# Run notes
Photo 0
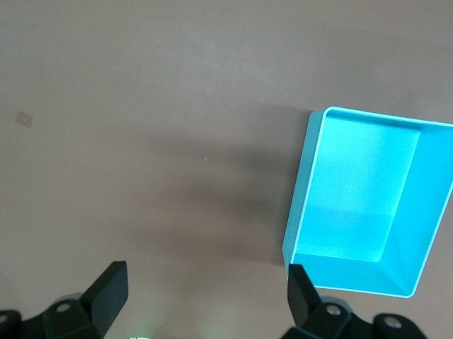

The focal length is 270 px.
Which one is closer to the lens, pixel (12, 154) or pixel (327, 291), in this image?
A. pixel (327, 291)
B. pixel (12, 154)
B.
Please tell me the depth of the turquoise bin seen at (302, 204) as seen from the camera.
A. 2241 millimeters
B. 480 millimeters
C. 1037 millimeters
B.
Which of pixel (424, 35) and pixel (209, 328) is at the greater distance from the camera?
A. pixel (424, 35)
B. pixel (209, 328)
B.
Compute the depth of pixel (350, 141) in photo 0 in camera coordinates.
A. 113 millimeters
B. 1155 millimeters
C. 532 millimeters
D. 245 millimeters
C.
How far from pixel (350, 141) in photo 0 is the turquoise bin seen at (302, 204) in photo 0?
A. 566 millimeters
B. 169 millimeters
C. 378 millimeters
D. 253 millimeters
B.
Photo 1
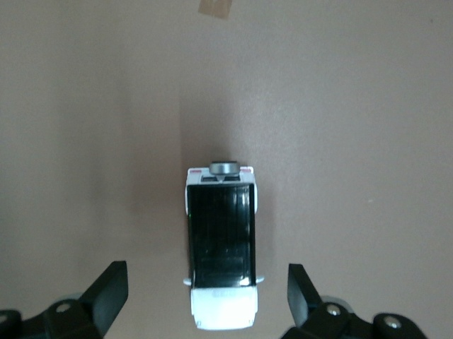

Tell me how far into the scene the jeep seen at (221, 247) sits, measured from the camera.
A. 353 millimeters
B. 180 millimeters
B.
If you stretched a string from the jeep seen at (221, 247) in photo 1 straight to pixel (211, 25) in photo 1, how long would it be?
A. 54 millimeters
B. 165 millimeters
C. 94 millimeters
B.
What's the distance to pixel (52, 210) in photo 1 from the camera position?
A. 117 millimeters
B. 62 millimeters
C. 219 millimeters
C.
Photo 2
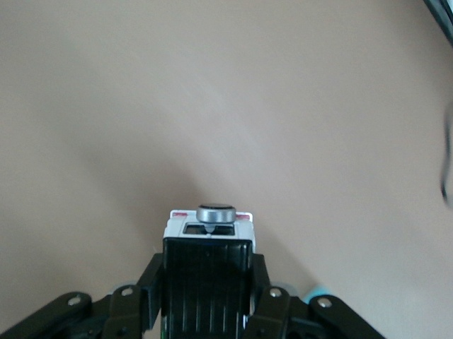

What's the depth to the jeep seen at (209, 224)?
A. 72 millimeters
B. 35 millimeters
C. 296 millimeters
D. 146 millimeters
D.
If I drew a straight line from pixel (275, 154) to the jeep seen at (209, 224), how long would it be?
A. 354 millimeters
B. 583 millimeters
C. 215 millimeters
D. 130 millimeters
C.
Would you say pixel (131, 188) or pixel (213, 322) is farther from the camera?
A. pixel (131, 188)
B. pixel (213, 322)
A.
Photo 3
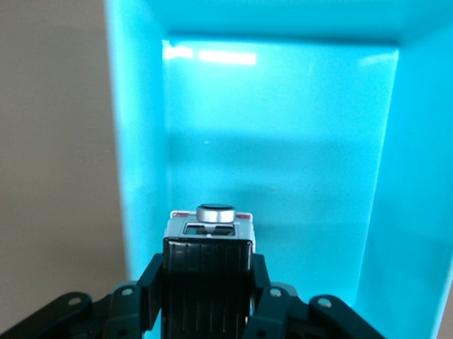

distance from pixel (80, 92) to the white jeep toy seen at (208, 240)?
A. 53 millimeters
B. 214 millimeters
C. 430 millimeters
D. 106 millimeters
B.
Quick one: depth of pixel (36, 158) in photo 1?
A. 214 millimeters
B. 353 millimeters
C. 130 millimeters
A.
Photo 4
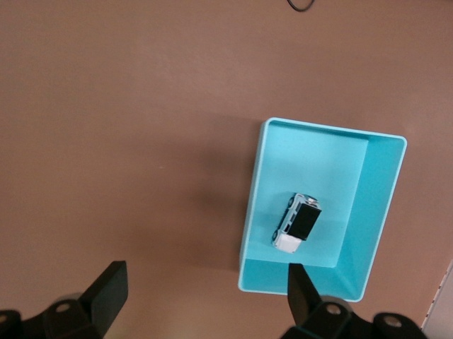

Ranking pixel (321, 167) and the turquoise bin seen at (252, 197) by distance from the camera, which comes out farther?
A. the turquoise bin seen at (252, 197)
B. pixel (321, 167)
B.
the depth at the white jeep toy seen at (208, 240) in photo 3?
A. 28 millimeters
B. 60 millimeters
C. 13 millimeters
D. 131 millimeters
D.
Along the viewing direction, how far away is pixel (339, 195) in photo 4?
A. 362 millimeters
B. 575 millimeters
B.
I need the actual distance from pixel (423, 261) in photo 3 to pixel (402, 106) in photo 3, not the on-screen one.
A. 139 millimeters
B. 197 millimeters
A.
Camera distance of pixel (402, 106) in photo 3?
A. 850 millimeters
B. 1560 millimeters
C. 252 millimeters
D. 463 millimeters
C.
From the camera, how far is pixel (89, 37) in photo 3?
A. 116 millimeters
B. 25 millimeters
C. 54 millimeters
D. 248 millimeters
D.
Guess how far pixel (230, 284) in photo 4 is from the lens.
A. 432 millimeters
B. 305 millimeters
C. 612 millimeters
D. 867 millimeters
C.
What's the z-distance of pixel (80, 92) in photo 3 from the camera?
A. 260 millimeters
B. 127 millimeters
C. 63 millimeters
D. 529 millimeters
A.
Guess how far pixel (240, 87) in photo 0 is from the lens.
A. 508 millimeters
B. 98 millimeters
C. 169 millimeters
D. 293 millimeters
A.
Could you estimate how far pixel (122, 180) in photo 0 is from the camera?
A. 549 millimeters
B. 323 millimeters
A.
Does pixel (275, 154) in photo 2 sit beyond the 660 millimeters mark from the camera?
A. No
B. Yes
A.
